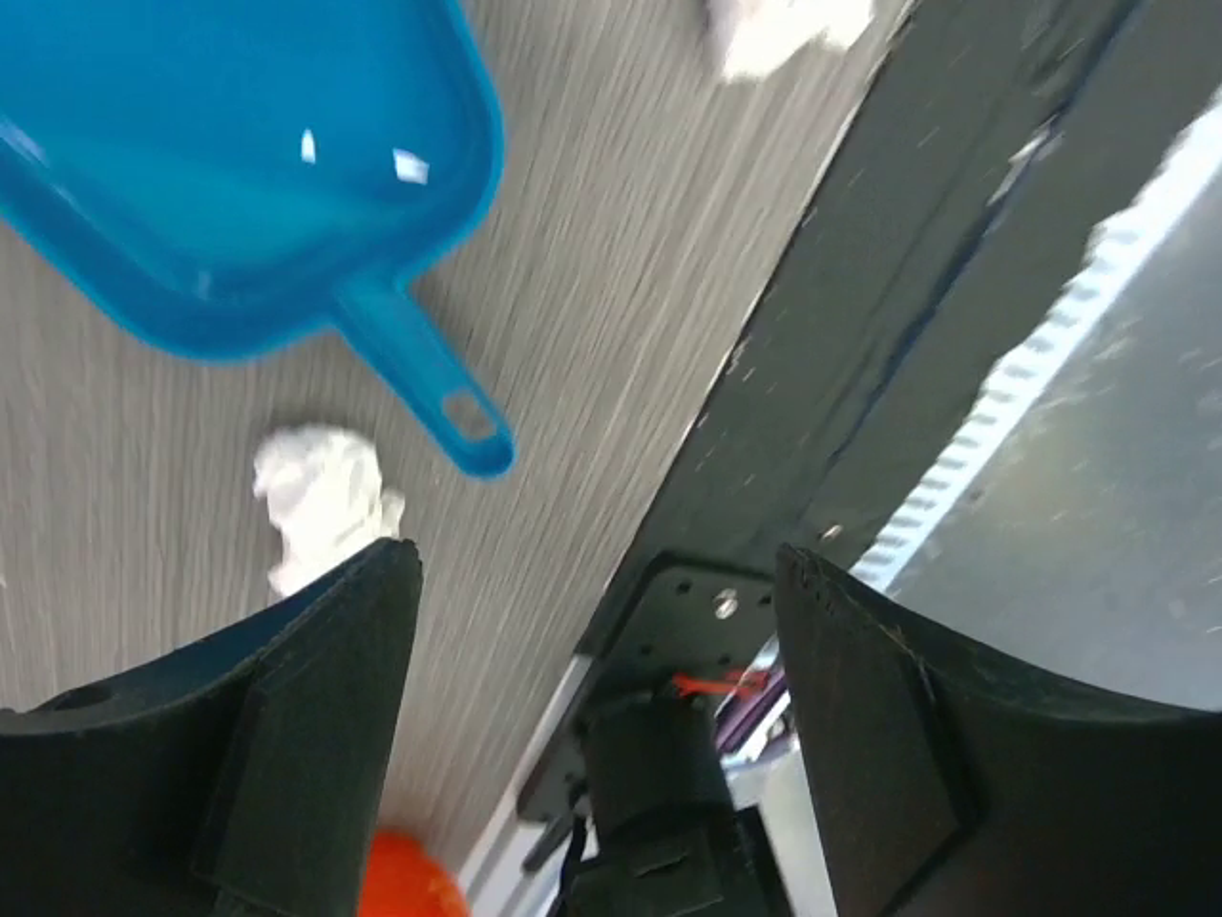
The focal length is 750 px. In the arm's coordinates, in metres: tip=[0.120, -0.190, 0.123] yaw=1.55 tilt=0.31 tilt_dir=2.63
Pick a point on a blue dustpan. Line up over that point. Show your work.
Blue dustpan: pixel (239, 170)
Going straight down, the gripper lands at: (546, 326)
Error right in the picture ≈ -0.079 m
Error up in the picture ≈ 0.051 m
Picture right, in the arm's axes = (cos(yaw), sin(yaw)) = (cos(1.55), sin(1.55)) = (0.021, 1.000)
Picture up, in the arm's axes = (-sin(yaw), cos(yaw)) = (-1.000, 0.021)
Move = error right × picture right + error up × picture up = -0.079 × (0.021, 1.000) + 0.051 × (-1.000, 0.021) = (-0.053, -0.078) m
Goal = tip + move = (0.120, -0.190) + (-0.053, -0.078) = (0.067, -0.268) m
Distance to move = √((-0.053)² + (-0.078)²) = 0.094 m
Lined up before the move (within 0.02 m)? 0.094 ≥ 0.02, so no
